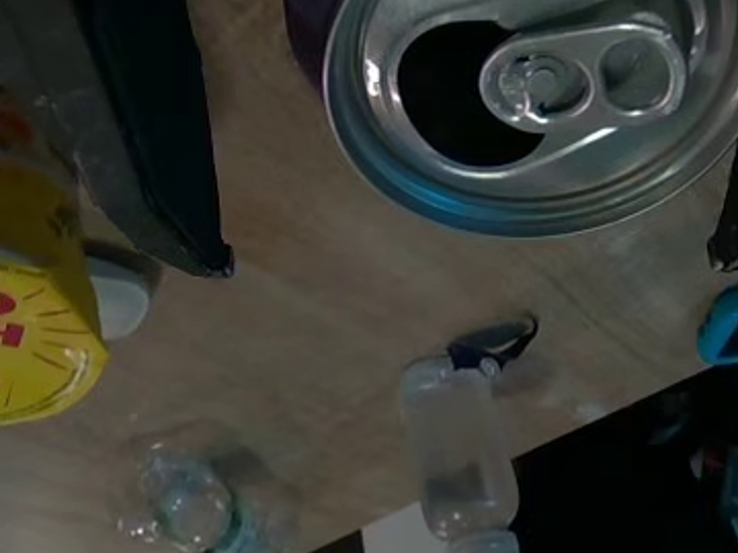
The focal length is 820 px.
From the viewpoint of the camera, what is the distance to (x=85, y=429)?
1.624 ft

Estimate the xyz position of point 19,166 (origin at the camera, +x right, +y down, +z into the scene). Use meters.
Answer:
(-0.102, -0.031, 0.251)

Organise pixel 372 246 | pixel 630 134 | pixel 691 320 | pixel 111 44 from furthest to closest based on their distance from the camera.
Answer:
pixel 691 320 > pixel 372 246 > pixel 630 134 > pixel 111 44

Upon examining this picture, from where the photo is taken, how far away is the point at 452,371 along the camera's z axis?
0.498 meters

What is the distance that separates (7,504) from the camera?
557 mm

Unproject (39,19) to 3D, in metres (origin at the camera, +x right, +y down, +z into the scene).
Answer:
(-0.025, -0.019, 0.067)

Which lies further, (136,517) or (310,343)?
(136,517)

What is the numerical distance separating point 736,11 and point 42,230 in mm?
207

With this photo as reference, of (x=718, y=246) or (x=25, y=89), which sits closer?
(x=25, y=89)

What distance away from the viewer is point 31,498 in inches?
21.86

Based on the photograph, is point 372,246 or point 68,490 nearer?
point 372,246

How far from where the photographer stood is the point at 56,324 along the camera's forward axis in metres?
0.243

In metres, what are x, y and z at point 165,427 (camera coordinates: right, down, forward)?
(-0.125, 0.094, 0.509)

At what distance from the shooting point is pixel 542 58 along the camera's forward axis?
8.5 centimetres

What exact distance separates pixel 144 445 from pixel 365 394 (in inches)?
5.68

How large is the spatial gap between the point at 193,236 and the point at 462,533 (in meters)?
0.395

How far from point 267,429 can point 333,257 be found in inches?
6.83

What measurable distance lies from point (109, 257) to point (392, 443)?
279 millimetres

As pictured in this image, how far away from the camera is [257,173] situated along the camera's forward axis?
35.6 centimetres

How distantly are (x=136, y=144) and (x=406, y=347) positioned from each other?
41.7cm

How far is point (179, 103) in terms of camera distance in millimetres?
90

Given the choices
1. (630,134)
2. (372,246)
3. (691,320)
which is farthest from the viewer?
(691,320)

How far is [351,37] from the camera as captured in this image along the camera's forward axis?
0.282 ft
